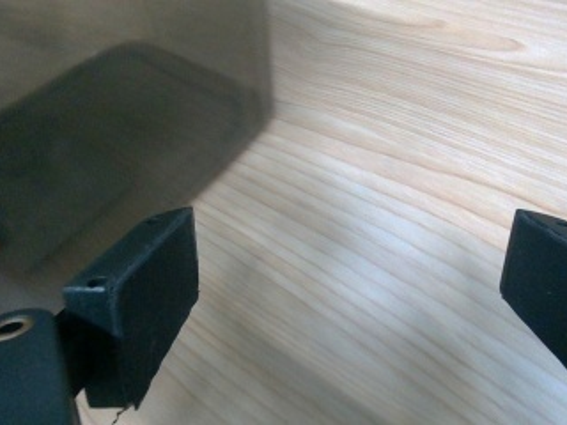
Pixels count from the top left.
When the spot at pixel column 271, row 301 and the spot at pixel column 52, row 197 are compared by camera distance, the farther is the spot at pixel column 52, row 197.
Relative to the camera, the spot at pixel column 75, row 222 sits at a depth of 15.7 cm.
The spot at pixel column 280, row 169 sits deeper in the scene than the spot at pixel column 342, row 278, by 3.1 cm.
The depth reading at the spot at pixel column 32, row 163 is 17.9 cm.
